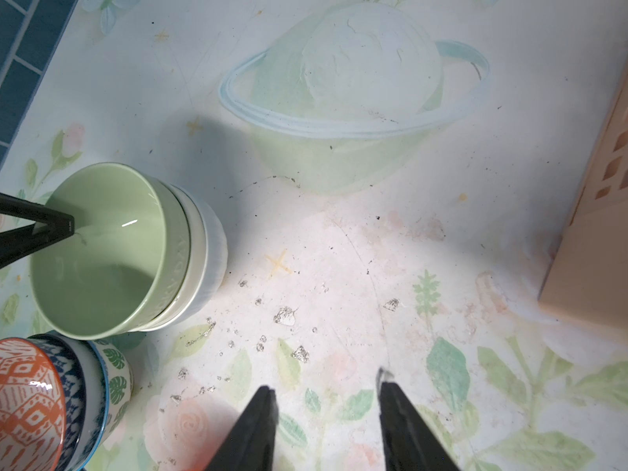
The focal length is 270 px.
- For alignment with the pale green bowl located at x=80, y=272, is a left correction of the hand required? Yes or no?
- yes
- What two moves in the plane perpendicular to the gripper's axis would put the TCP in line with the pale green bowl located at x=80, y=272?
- 19.3 centimeters left; 2.6 centimeters down
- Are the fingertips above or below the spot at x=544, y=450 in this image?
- above
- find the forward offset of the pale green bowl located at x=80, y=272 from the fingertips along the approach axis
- 11.6 centimeters
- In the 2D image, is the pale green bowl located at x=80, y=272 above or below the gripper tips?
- above
